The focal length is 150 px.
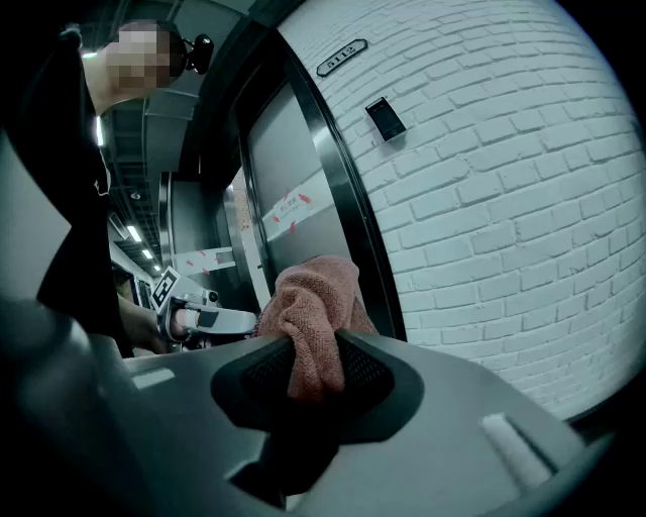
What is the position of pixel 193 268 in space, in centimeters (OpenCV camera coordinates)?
(-144.7, 12.4, 139.2)

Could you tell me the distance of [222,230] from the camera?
1734mm

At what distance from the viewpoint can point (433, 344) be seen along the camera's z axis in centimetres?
37.9

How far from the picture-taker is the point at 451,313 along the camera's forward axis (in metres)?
0.34

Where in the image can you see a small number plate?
(339, 59)

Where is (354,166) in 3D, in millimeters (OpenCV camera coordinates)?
(100, -290, 440)

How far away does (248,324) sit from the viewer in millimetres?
159

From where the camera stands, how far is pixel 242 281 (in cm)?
178.7

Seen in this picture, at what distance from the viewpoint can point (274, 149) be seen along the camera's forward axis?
952 millimetres

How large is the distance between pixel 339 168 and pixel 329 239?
1.255ft

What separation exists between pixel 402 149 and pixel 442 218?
222 mm

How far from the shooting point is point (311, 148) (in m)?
0.73

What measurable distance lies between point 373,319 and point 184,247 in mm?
1963

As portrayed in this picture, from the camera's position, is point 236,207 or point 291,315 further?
point 236,207

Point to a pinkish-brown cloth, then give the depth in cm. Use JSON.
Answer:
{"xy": [314, 302], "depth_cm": 10.0}

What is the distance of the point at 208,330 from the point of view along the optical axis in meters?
0.15

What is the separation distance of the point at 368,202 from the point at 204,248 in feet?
6.23

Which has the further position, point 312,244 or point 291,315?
point 312,244

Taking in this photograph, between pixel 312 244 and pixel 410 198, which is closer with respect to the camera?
pixel 410 198
